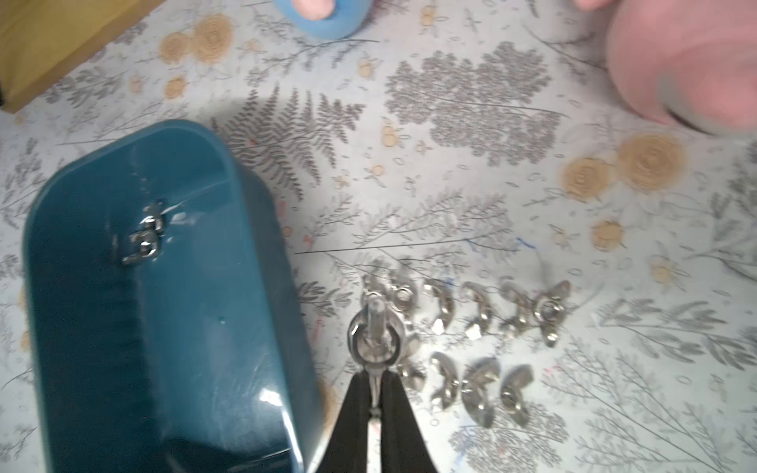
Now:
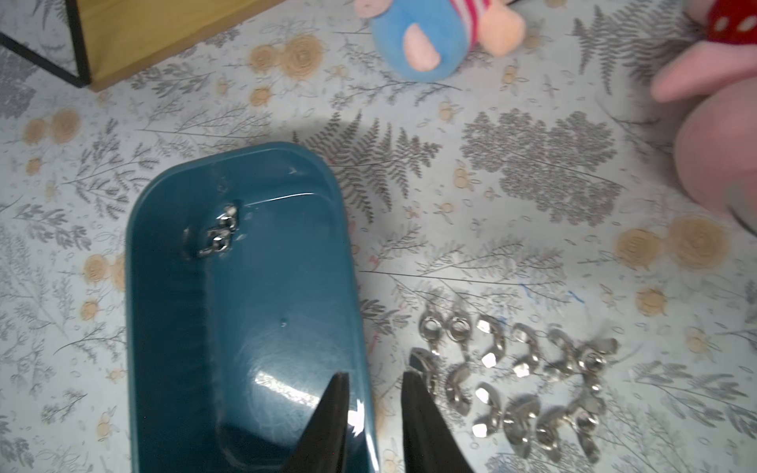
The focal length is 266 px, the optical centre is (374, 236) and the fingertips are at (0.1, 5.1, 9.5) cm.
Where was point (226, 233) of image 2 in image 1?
[151, 236]
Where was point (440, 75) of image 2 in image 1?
[347, 27]
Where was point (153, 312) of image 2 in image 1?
[66, 329]
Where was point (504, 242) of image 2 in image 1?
[441, 196]
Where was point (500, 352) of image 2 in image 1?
[447, 316]
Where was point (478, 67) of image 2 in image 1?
[394, 14]
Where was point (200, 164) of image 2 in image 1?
[92, 158]
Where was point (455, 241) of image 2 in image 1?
[390, 205]
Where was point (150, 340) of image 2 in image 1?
[64, 359]
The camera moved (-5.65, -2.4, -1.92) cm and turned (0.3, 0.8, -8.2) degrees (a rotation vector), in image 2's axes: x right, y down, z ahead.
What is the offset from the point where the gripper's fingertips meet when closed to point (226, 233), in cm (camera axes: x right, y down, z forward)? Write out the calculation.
Match in image 1: (151, 236)
Lens distortion: small
Corrected for the turn = (151, 236) rotated by (-0.3, -0.8, 8.2) degrees = (147, 205)
Shift in x = 147 - 226 = -79 px
Pixels from centre = 147 - 374 = -227 px
Depth = (focal length * move right - pixels from centre * move ahead) / shift = (266 * (-5.65) - (-227) * (-1.92)) / (-79) = (-1502.9 - 435.84) / (-79) = -1938.74 / (-79) = 24.5 cm
Right of the camera = (x - centre x) * depth / focal length = (226 - 374) * 24.5 / 266 = -13.6 cm
Down from the camera = (y - centre y) * depth / focal length = (233 - 236) * 24.5 / 266 = -0.3 cm
Offset = (right, down, depth) - fingertips = (-13.6, -0.3, 24.5) - (0.1, 5.1, 9.5) = (-13.7, -5.4, 15.0) cm
Between the fingers? no
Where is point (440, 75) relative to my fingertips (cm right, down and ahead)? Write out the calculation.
Match in image 1: (347, 27)
Lens distortion: small
Corrected for the turn = (347, 27) rotated by (-0.3, -0.8, 8.2) degrees = (373, 27)
Shift in x = 373 - 440 = -67 px
Pixels from centre = 373 - 374 = -1 px
Depth = (focal length * move right - pixels from centre * move ahead) / shift = (266 * (-5.65) - (-1) * (-1.92)) / (-67) = (-1502.9 - 1.92) / (-67) = -1504.82 / (-67) = 22.5 cm
Right of the camera ~ 5.5 cm
Down from the camera ~ -12.7 cm
Offset = (right, down, depth) - fingertips = (5.5, -12.7, 22.5) - (0.1, 5.1, 9.5) = (5.4, -17.8, 13.0) cm
Between the fingers? no
